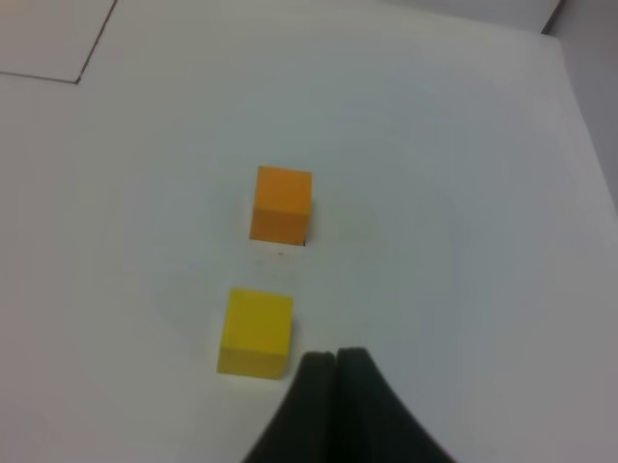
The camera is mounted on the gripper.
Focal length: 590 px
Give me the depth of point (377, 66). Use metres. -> About 0.614 m from the camera.
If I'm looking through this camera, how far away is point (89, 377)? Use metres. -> Depth: 0.357 m.
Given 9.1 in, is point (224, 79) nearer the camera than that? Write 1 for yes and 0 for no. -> 0
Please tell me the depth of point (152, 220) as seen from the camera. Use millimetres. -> That's 437 mm.
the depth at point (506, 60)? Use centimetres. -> About 66.9 cm from the camera.
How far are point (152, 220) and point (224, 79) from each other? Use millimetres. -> About 180 mm.
